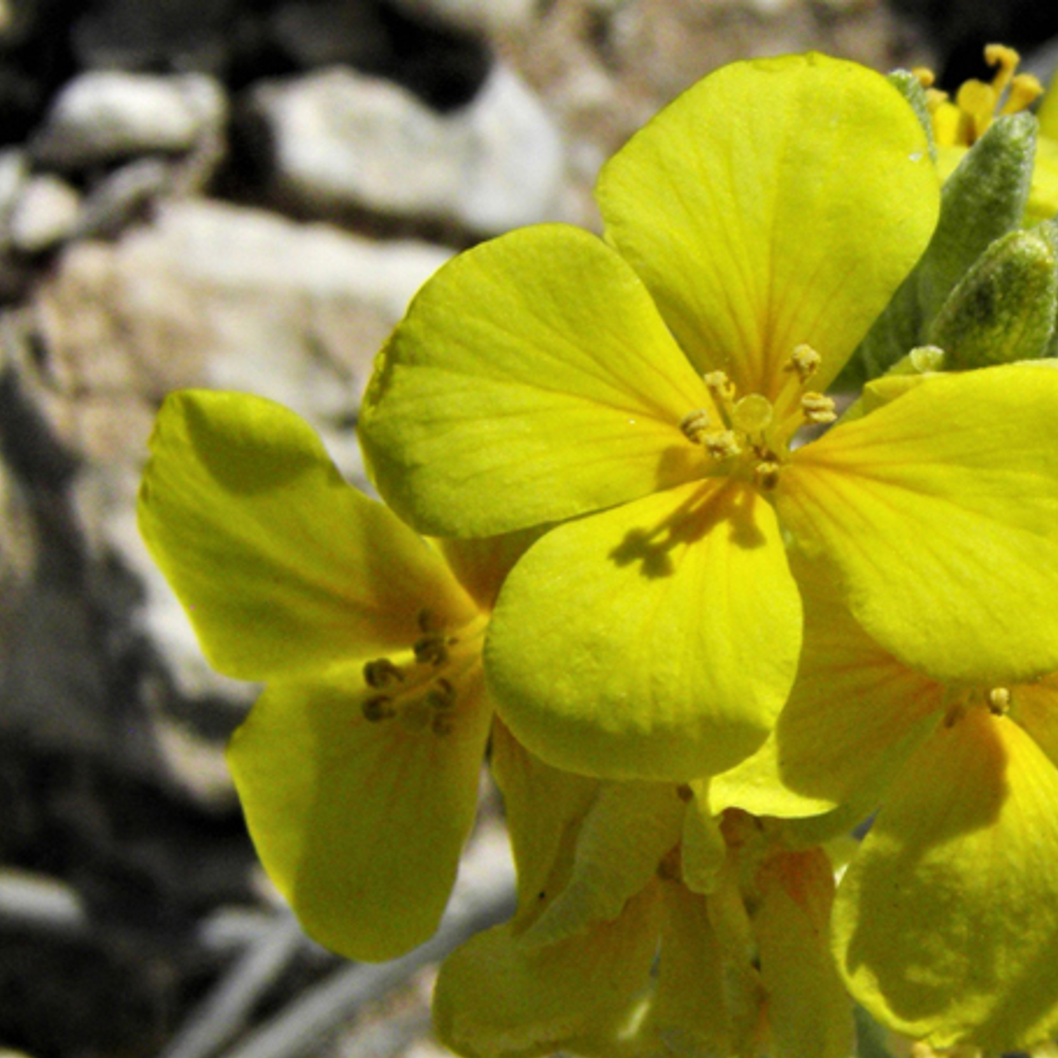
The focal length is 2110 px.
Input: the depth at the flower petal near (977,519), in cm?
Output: 4.7 centimetres.
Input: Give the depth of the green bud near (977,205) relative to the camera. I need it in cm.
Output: 5.3 centimetres.
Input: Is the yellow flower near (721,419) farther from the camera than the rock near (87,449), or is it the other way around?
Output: The rock.
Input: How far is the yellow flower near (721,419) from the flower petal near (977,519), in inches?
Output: 0.3 inches.
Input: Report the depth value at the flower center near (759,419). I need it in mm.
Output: 51 millimetres.
